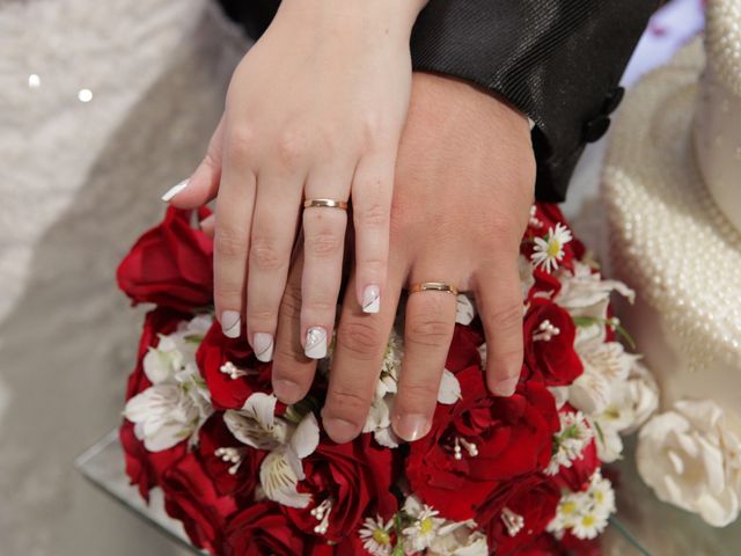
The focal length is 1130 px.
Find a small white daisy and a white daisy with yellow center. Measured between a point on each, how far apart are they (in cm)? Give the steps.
Small white daisy: at (570, 440), depth: about 50.7 cm
White daisy with yellow center: at (551, 248), depth: about 49.8 cm
Difference across the image: about 8.7 cm
Depth difference = 50.7 - 49.8 = 0.9 cm
Distance = sqrt(difference across the image^2 + depth difference^2) = sqrt(8.7^2 + 0.9^2) = 8.7 cm
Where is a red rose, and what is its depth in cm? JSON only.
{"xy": [492, 441], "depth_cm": 47.9}
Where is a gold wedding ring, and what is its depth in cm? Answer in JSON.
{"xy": [433, 287], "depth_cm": 47.3}
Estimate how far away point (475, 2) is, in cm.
52.3
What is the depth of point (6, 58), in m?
0.62
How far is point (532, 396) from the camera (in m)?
0.49
